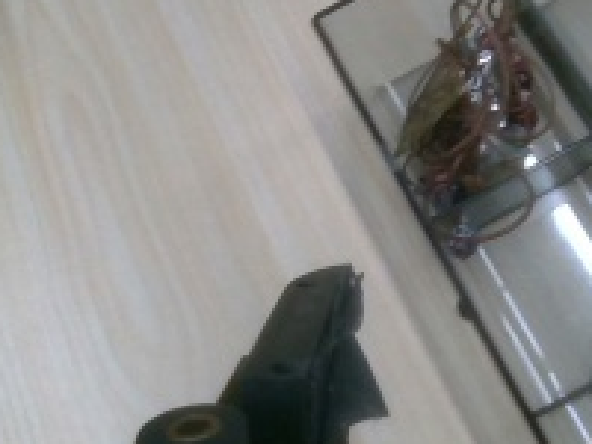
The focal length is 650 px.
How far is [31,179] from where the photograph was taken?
0.249m

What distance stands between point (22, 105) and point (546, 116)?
7.42 inches

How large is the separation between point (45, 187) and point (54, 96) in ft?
0.118

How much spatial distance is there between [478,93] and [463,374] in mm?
82

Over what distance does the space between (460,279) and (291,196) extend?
63mm

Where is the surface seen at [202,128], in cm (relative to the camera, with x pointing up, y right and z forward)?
(3.2, -3.1, 23.6)

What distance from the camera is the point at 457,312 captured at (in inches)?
7.47

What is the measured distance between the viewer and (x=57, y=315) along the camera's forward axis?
0.750 ft

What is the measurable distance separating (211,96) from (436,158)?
0.096m

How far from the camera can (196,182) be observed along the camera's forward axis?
23.0 centimetres

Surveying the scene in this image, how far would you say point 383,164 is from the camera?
8.37 inches

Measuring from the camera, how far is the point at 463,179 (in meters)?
0.173

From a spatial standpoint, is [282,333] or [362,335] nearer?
[282,333]

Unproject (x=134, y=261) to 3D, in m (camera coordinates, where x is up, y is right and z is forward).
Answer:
(-0.014, -0.052, 0.227)

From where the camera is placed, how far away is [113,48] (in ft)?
0.845

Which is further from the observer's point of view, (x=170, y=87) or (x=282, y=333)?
(x=170, y=87)

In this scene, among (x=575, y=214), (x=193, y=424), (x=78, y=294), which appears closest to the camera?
(x=193, y=424)

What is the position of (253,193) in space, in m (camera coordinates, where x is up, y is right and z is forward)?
(0.009, -0.013, 0.222)

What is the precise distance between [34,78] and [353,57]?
120mm

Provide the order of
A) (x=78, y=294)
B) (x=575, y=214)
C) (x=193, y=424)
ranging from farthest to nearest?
(x=78, y=294) → (x=575, y=214) → (x=193, y=424)

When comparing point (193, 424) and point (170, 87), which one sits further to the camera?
point (170, 87)

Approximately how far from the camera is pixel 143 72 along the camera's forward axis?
250mm

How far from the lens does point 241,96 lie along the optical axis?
236 millimetres
